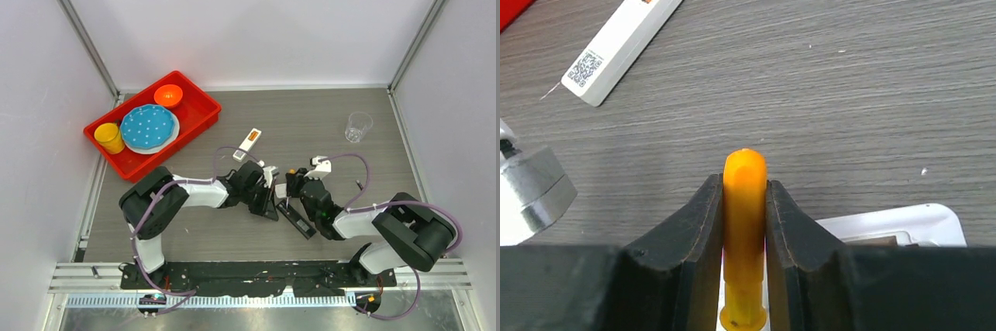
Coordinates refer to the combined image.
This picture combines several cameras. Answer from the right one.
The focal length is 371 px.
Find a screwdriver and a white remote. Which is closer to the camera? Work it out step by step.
Screwdriver: pixel (745, 239), depth ≈ 13.0 cm
White remote: pixel (635, 14), depth ≈ 29.2 cm
Comparison: 13.0 < 29.2
Closer to the camera: screwdriver
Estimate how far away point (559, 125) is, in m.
0.305
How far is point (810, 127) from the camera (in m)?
0.220
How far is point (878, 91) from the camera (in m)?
0.213
